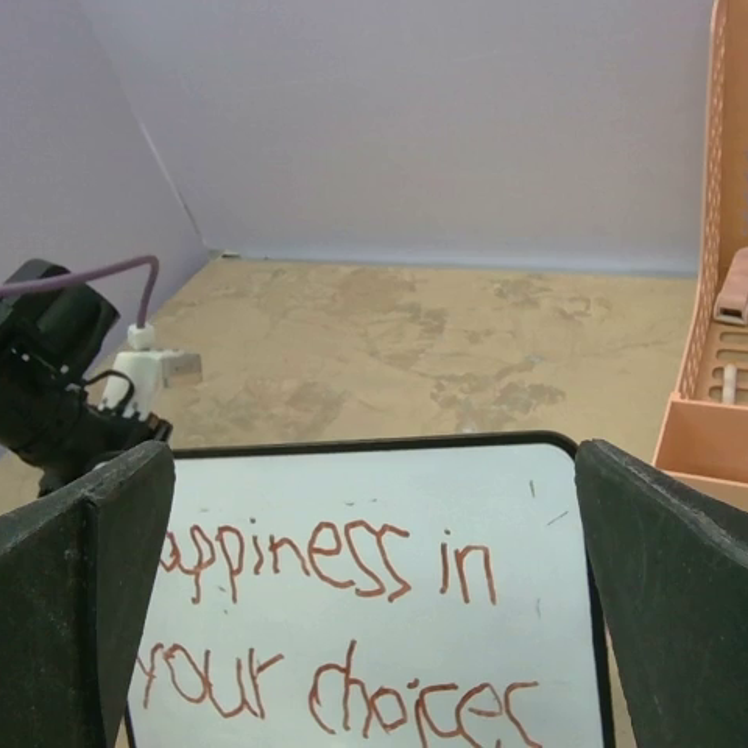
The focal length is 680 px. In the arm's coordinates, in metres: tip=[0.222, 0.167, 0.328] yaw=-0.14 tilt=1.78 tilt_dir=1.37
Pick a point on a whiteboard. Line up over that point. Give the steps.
Whiteboard: pixel (376, 603)
Spot straight below the gripper: below the image
Gap right in the image ≈ -0.058 m
Gap up in the image ≈ 0.094 m
Image right, in the arm's axes = (cos(yaw), sin(yaw)) = (cos(-0.14), sin(-0.14)) = (0.990, -0.140)
Image up, in the arm's axes = (-sin(yaw), cos(yaw)) = (0.140, 0.990)
Move = gap right × image right + gap up × image up = -0.058 × (0.990, -0.140) + 0.094 × (0.140, 0.990) = (-0.044, 0.101) m
Goal = tip + move = (0.222, 0.167) + (-0.044, 0.101) = (0.178, 0.268) m
Length of the move = √((-0.044)² + 0.101²) = 0.110 m
Lined up to begin with (within 0.02 m)? 0.110 ≥ 0.02, so no
